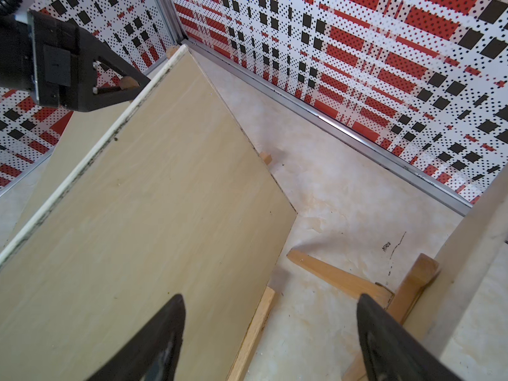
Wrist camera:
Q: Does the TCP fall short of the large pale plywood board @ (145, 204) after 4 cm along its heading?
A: Yes.
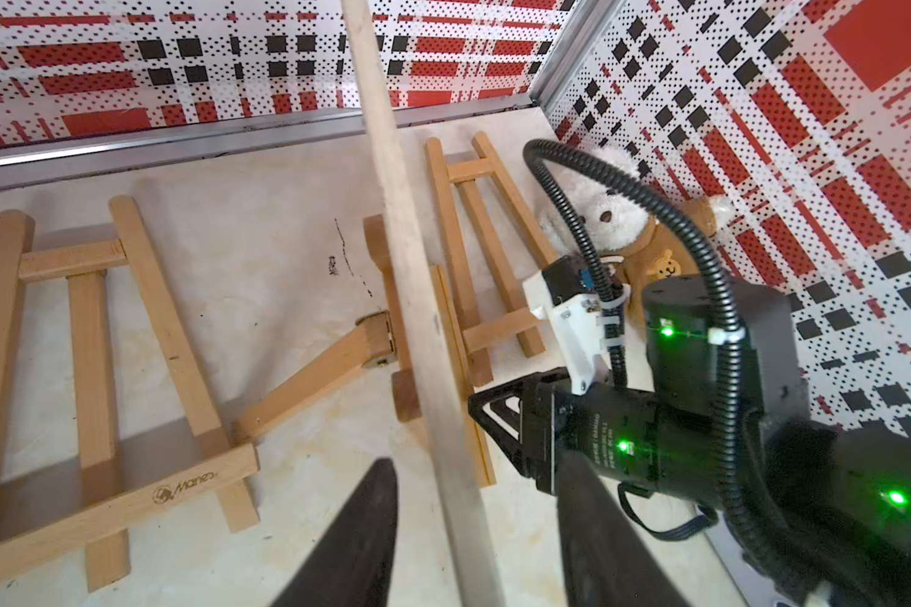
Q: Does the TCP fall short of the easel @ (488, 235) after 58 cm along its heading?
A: No.
